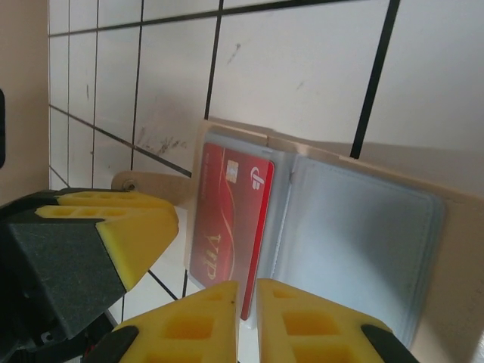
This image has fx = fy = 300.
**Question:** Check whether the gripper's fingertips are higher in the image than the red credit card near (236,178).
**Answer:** No.

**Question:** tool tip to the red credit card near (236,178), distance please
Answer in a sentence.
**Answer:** Measured at the fingertips, my distance to the red credit card near (236,178) is 7.1cm.

